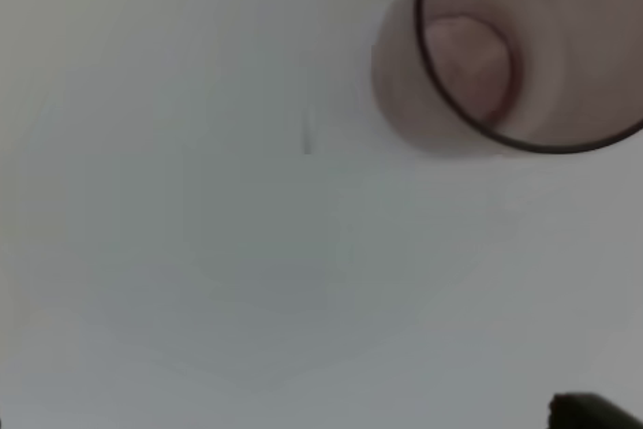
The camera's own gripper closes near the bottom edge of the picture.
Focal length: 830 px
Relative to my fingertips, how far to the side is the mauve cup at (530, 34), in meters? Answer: right 0.092 meters
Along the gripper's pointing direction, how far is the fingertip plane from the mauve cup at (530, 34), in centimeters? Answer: 17.8 centimeters
